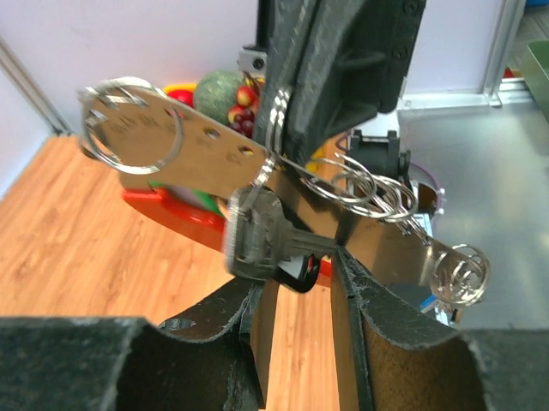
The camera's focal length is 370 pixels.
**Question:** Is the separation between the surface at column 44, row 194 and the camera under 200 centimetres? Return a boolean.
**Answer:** True

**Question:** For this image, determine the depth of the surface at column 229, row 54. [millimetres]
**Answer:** About 788 millimetres

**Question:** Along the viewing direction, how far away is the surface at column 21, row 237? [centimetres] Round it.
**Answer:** About 72 centimetres

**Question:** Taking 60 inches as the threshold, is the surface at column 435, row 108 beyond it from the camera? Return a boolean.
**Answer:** False

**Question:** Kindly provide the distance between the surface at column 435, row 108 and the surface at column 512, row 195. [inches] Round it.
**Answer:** About 10 inches

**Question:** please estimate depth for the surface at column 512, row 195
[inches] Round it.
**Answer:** About 22 inches

